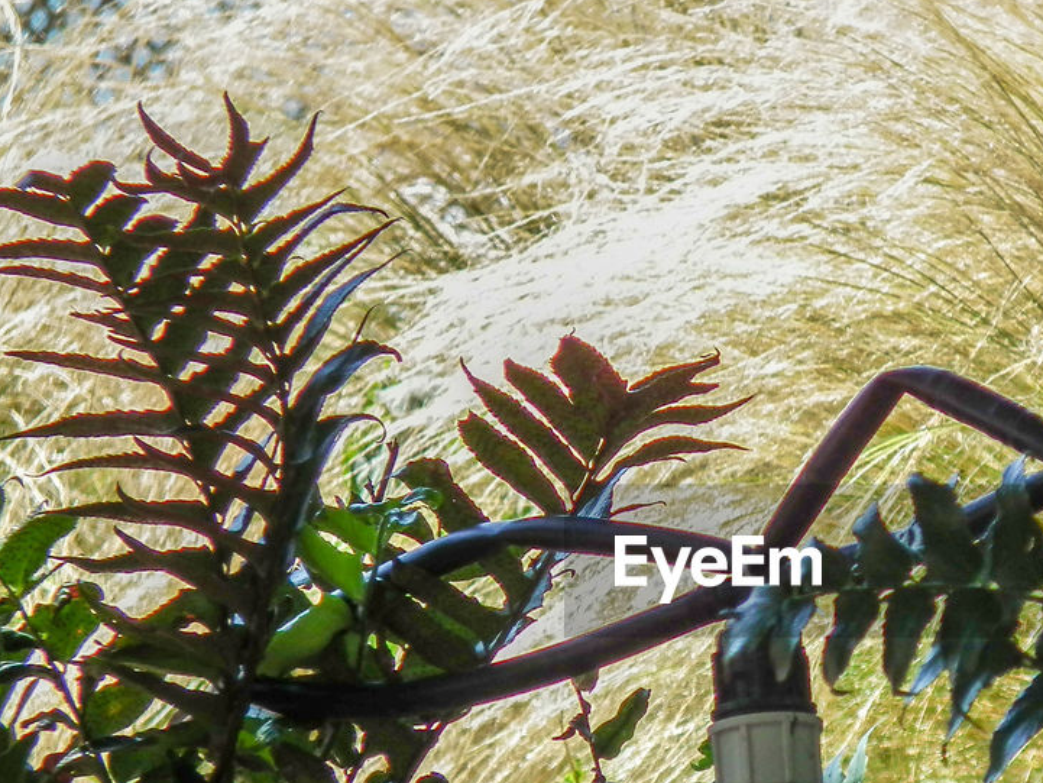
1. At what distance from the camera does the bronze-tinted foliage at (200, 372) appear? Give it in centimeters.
132.4 centimeters
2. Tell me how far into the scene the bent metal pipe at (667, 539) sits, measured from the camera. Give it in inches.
45.7 inches
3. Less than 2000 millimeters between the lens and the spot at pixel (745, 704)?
yes
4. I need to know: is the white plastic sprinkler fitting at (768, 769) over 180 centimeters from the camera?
no
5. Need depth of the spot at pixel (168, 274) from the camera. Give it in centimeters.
130.4 centimeters
